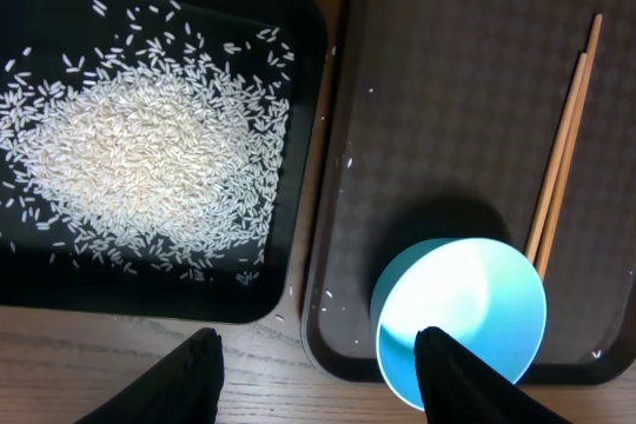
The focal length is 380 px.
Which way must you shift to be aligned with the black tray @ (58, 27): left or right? It's left for the black tray @ (58, 27).
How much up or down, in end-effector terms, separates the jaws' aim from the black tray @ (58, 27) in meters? Moving 0.072m up aligns it.
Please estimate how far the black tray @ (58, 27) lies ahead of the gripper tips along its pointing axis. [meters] Still 0.161m.
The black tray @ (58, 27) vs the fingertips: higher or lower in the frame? In the frame, the black tray @ (58, 27) appears higher than the fingertips.
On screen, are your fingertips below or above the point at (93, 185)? In the photo, the fingertips are below the point at (93, 185).
